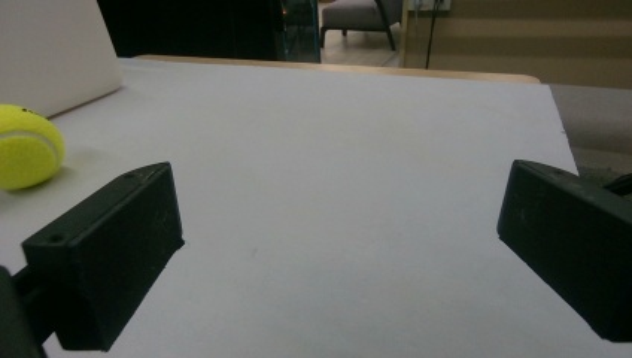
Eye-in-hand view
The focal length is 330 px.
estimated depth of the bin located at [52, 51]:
37.4 cm.
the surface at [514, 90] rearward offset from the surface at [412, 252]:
16.7 cm.
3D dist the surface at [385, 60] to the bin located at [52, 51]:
254.8 cm.
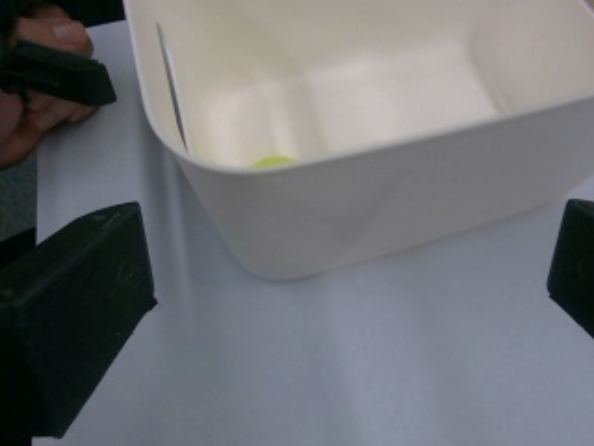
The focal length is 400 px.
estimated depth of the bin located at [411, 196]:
17.2 cm.
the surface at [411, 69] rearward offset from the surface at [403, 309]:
8.4 cm.
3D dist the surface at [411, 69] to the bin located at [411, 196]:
20.6 cm.
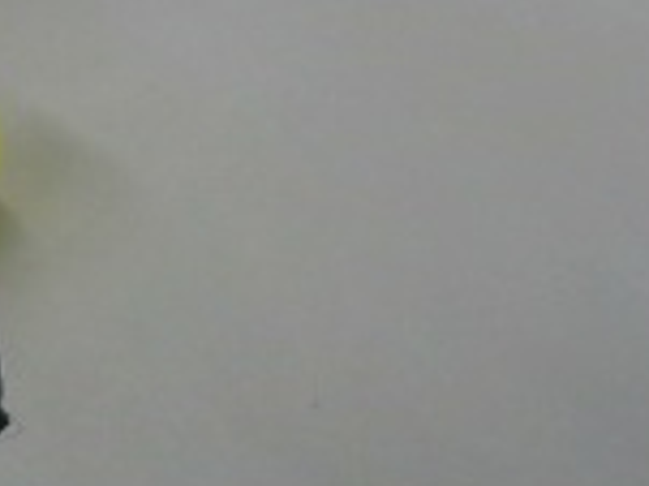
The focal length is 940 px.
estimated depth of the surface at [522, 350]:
22.5 cm.
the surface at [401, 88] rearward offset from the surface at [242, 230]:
4.2 cm.
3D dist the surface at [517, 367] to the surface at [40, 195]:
14.5 cm.
